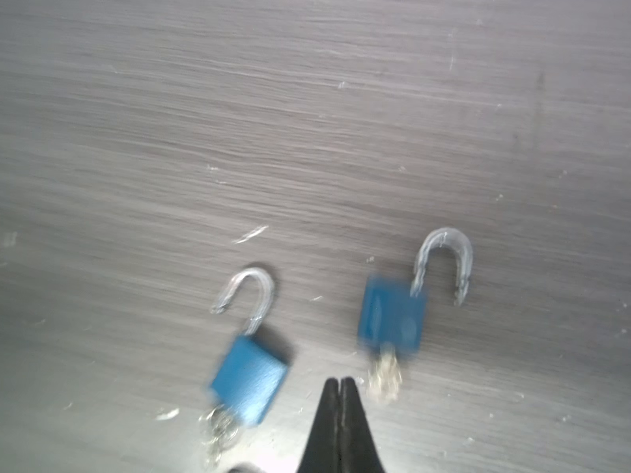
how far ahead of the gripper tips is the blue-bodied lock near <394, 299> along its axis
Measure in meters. Around 0.065 m to go.
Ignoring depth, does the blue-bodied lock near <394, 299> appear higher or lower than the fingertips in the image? In the image, the blue-bodied lock near <394, 299> appears higher than the fingertips.
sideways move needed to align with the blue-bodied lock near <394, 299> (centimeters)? It comes to 3.5 cm to the right.
